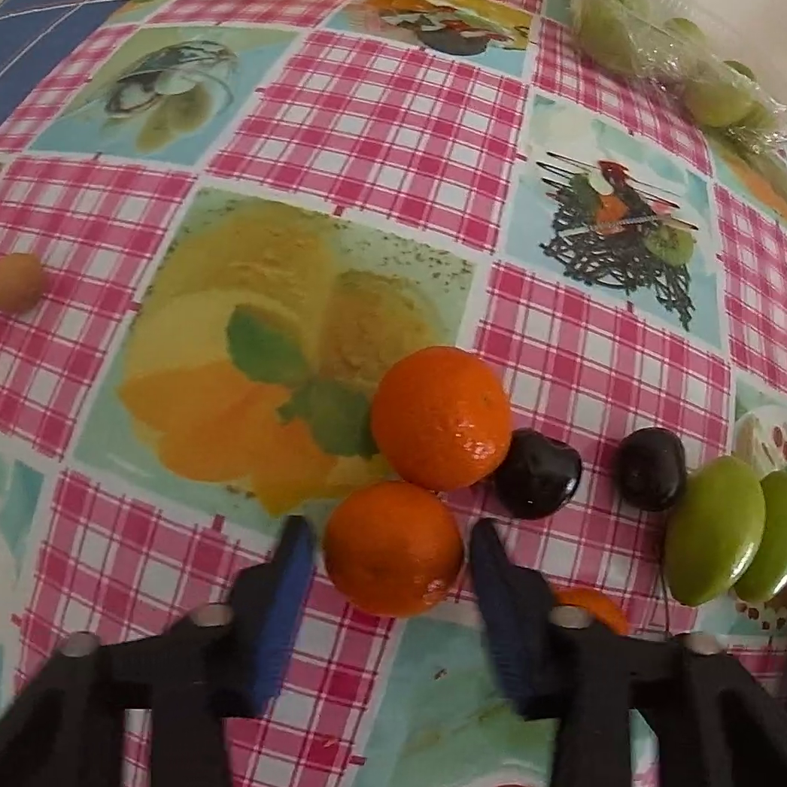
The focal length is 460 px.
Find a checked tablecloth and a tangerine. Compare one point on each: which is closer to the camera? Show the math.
Checked tablecloth: at (378, 126), depth ~ 18.0 cm
Tangerine: at (393, 548), depth ~ 10.9 cm
Compare the depths: 10.9 < 18.0
Closer: tangerine
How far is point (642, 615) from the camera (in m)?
0.142
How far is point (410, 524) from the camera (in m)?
0.112
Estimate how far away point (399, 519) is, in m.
0.112
